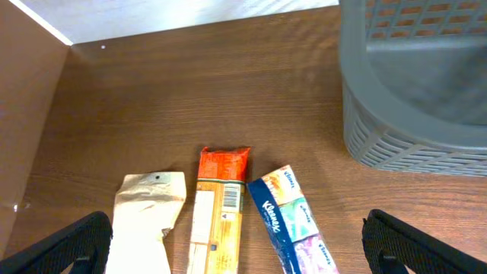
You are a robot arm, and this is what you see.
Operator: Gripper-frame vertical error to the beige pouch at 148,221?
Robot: 23.2 cm down
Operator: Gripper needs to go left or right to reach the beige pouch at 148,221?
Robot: left
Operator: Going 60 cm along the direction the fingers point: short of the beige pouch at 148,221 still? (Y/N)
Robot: N
